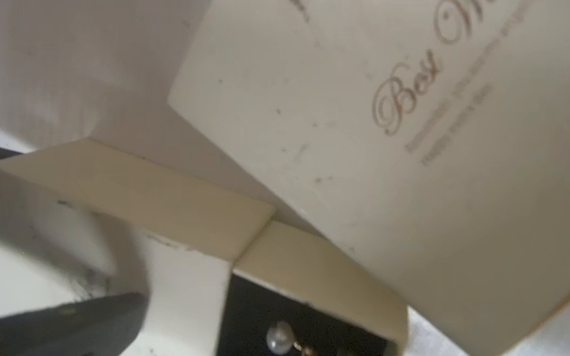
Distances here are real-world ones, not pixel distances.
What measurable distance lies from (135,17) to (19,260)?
0.246ft

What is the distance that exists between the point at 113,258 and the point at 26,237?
27 millimetres

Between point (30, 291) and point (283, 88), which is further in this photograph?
point (30, 291)

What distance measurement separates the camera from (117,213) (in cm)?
9.7

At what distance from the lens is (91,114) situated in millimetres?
126

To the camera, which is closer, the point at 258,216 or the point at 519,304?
the point at 519,304

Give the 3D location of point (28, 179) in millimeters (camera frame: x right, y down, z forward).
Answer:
(-69, 0, 99)

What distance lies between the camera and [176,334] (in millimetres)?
101

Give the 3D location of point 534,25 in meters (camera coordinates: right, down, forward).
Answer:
(0.043, -0.025, 0.063)

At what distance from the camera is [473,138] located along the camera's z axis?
7.0 centimetres

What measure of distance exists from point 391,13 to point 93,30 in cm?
9.7

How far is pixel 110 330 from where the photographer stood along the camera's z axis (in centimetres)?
9.0

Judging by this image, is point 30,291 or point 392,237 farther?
point 30,291

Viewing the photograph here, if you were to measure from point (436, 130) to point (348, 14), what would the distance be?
0.027 m

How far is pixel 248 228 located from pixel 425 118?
0.057 m

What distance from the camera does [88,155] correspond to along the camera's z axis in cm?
11.9

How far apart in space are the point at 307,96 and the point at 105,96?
81 mm

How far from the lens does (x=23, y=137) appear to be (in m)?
0.136

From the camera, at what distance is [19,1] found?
0.122 m

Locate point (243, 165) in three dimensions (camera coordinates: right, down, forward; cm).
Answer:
(-0.9, -0.3, 8.3)

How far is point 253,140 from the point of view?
0.081 m
